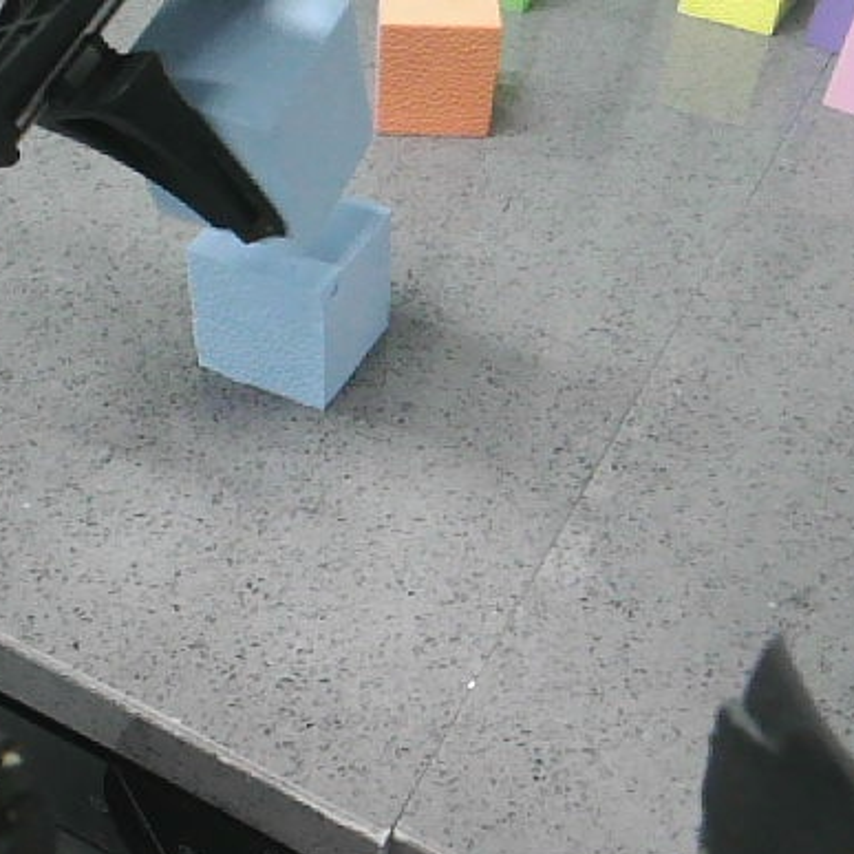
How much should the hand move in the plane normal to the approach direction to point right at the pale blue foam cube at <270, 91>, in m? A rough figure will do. Move the gripper 0.03 meters left and 0.07 meters up.
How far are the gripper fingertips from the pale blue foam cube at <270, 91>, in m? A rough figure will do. I'd put it at 0.27 meters.
